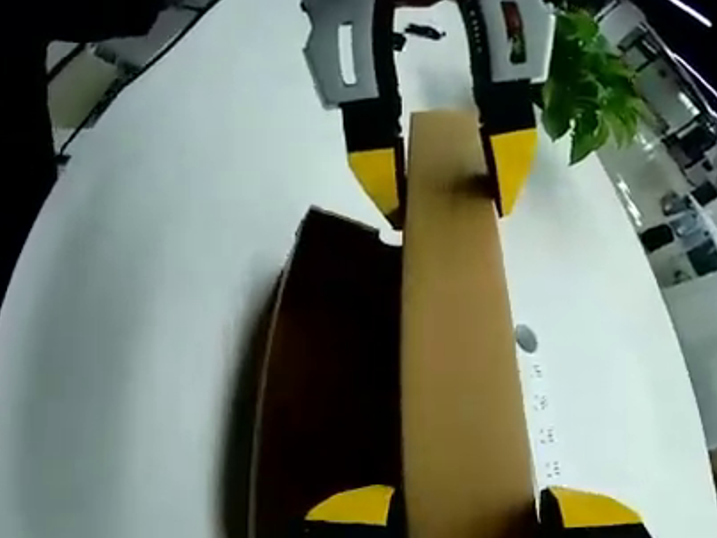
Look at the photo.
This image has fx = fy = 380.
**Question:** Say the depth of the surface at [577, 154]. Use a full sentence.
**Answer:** In camera coordinates, the surface at [577, 154] has a depth of 0.596 meters.

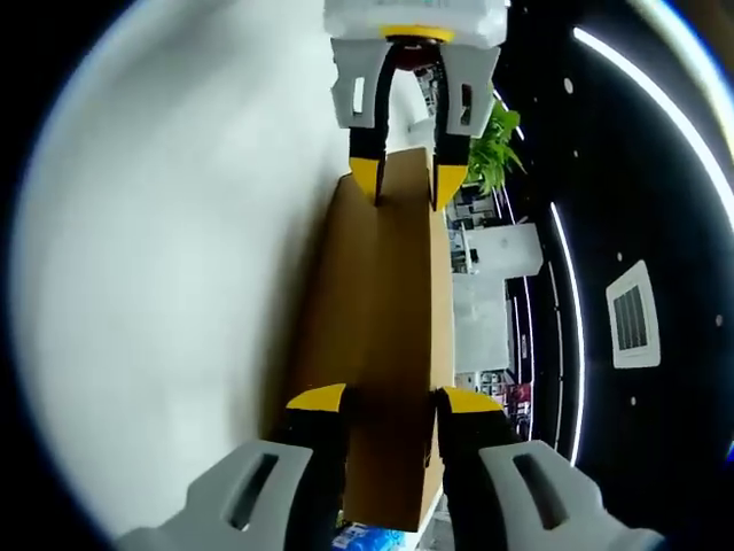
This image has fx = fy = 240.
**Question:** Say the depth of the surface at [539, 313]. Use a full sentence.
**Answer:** In camera coordinates, the surface at [539, 313] has a depth of 4.514 meters.

